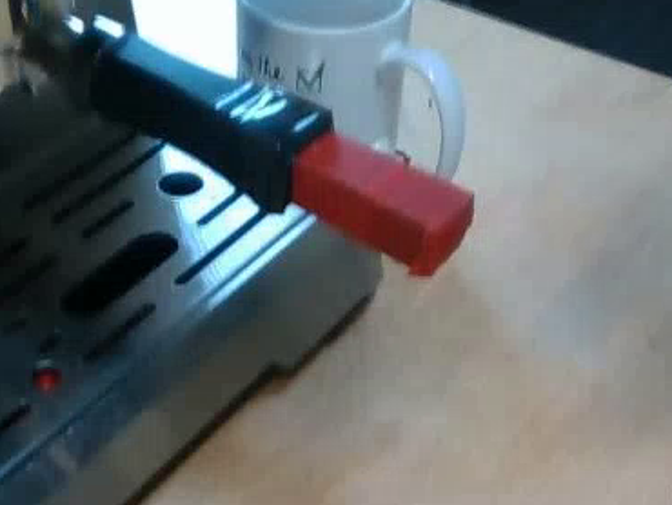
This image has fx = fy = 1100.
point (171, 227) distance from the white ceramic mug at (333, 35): 117 mm.
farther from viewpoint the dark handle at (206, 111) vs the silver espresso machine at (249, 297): The silver espresso machine.
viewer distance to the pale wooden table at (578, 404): 451 mm.
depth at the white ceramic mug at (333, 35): 484 mm.
